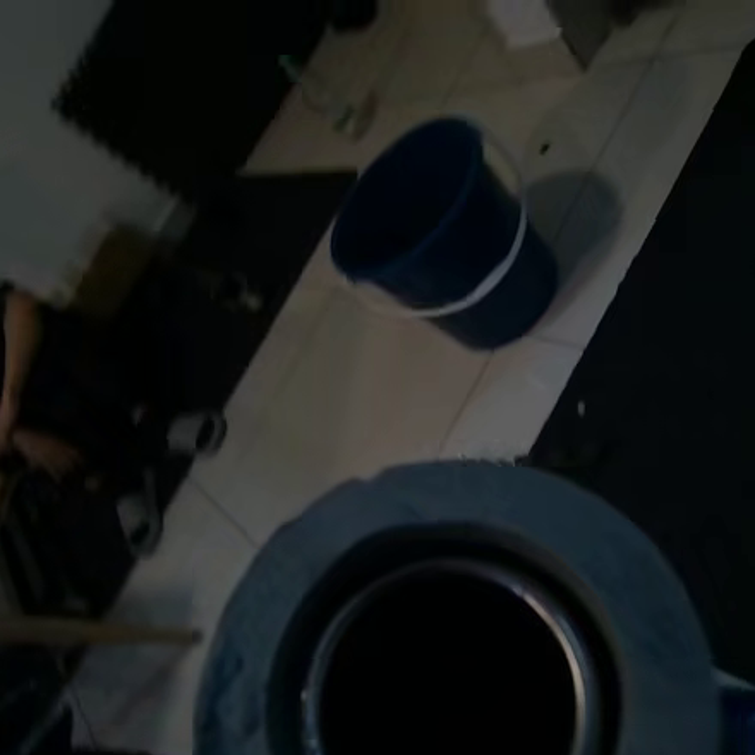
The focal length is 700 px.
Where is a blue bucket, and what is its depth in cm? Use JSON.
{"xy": [477, 287], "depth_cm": 89.9}
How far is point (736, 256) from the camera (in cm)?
80.8
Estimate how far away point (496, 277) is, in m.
0.888
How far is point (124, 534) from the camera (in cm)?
149.3
